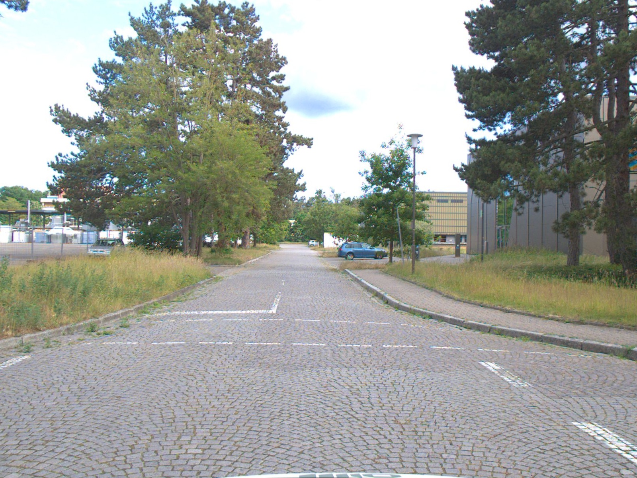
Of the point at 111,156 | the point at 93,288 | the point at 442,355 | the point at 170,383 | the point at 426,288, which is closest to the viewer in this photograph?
the point at 170,383

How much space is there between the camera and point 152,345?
31.1 ft

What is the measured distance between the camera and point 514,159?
988 inches

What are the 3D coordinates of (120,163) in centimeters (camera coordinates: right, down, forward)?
(-1283, -469, 4166)

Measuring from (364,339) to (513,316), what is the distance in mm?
4809

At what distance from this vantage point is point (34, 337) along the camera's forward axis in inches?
378

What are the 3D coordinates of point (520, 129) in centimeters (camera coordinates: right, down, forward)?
(949, -488, 3015)

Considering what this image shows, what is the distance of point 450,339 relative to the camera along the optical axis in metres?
10.9

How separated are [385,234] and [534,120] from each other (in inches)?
421

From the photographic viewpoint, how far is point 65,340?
10.0 metres

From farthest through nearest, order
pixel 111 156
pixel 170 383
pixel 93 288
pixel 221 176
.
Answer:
pixel 111 156, pixel 221 176, pixel 93 288, pixel 170 383

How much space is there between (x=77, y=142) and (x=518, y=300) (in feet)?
135

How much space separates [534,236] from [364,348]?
41.3 m

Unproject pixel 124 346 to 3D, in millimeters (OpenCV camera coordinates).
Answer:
(-2840, 1498, 9397)

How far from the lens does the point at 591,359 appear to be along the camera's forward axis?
9.30m

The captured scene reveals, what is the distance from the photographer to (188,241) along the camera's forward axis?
1644 inches

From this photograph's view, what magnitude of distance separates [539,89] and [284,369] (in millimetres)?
19880

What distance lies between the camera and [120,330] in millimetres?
11499

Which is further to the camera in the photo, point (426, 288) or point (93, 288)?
point (426, 288)

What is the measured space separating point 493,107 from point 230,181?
17.2m

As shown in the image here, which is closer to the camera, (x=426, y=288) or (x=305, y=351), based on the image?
(x=305, y=351)

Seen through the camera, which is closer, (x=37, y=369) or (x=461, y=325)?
(x=37, y=369)

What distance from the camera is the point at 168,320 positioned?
1300cm
